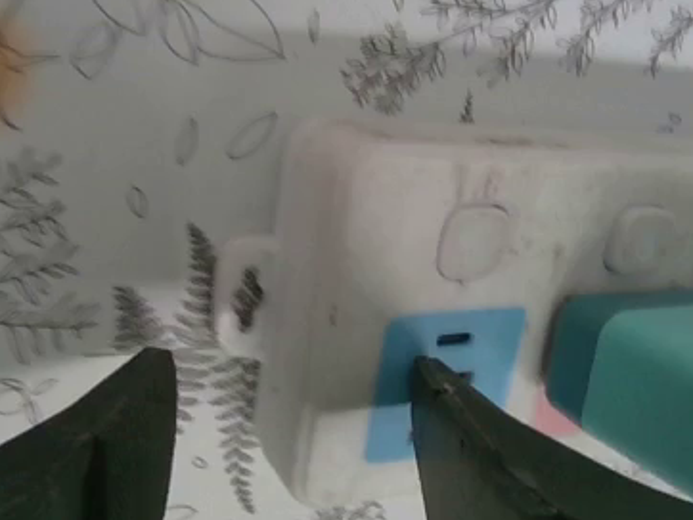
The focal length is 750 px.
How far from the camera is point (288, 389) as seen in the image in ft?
0.484

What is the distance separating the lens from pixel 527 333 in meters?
0.154

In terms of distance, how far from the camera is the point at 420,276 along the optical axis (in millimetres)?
140

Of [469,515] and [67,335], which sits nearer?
[469,515]

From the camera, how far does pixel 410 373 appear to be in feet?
0.482

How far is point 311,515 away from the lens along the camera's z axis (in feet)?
0.641

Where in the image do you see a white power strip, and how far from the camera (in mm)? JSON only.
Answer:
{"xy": [521, 188], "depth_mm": 141}

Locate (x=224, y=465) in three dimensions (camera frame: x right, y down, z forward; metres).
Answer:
(-0.029, 0.049, 0.177)

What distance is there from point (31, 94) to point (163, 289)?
4.7 centimetres

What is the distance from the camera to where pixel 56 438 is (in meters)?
0.094

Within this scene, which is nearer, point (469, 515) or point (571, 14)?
point (469, 515)

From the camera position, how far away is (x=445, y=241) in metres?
0.139

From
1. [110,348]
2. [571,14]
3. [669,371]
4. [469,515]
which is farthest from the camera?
[571,14]

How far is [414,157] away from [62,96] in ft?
0.210

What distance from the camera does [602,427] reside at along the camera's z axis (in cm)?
14.1

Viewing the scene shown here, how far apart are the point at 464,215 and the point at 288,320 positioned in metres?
0.039

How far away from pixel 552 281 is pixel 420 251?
1.22 inches

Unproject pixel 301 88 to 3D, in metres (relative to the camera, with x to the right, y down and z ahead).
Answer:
(-0.009, -0.035, 0.152)
